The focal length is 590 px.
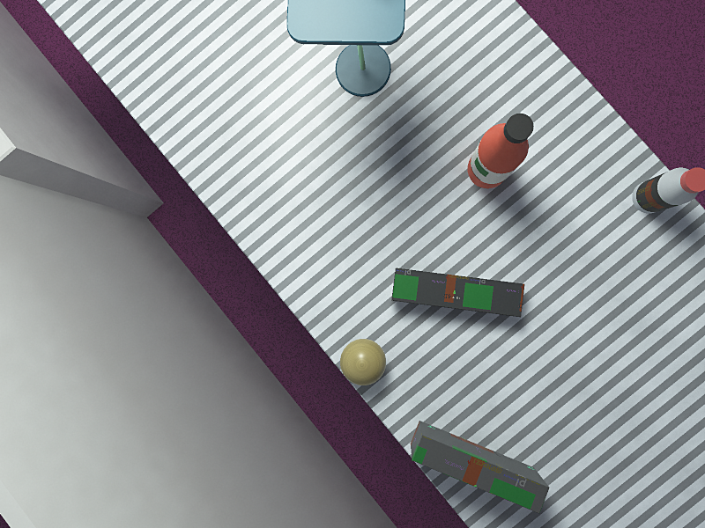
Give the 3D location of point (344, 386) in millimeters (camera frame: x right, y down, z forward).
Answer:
(-23, 341, 1647)

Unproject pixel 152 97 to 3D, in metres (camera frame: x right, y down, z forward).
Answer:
(-0.315, -0.262, 0.932)

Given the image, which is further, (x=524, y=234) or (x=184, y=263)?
(x=184, y=263)

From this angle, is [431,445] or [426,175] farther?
[426,175]

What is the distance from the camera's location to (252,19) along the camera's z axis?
92.6 cm

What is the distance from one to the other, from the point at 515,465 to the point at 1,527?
158.2 cm

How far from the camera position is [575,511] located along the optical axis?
2.819 feet

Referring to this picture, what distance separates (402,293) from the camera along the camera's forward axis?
0.850m

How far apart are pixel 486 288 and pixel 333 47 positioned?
17.10 inches

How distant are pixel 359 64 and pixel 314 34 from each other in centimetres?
30.5

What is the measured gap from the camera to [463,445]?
0.827m

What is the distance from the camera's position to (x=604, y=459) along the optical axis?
860mm

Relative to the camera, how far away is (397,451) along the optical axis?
5.345ft

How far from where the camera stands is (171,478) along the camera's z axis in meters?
0.838

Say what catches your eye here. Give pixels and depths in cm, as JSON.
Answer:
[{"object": "box", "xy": [478, 466], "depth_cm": 78.4}, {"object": "bottle", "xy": [669, 189], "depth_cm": 76.5}]

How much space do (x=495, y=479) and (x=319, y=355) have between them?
91.8 cm

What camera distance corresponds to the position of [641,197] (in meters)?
0.839

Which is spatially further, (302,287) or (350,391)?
(350,391)
